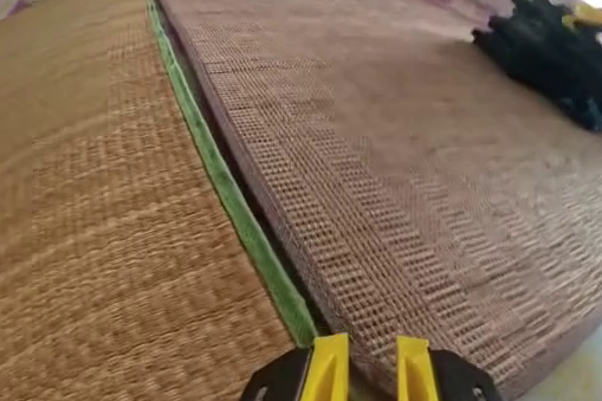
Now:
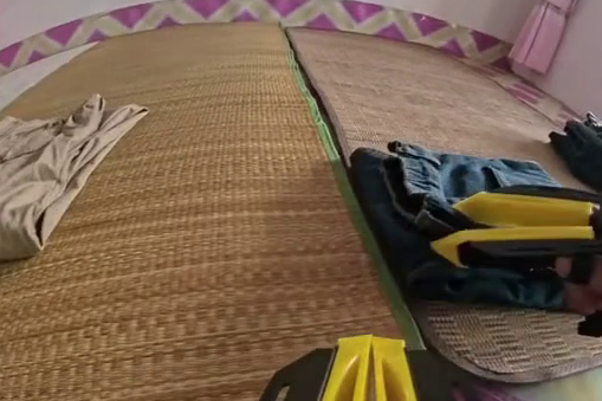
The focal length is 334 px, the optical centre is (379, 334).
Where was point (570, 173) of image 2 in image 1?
[505, 75]
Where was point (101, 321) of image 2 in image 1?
out of view
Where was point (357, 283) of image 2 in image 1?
[241, 310]
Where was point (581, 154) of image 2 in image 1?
[514, 53]
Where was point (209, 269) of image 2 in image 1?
[37, 354]
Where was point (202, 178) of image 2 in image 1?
[20, 200]
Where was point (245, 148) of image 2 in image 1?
[73, 133]
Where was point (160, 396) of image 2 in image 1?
out of view
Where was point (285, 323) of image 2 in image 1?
out of view
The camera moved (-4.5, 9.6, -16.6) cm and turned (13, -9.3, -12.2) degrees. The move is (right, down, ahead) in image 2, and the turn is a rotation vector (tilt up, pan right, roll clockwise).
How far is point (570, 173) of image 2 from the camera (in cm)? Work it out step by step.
Same point in image 1: (505, 75)
Lens distortion: too large to triangulate
Depth ≈ 105.6 cm
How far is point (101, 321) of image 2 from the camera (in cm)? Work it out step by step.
Same point in image 1: out of view, so can't triangulate
Depth ≈ 33.5 cm
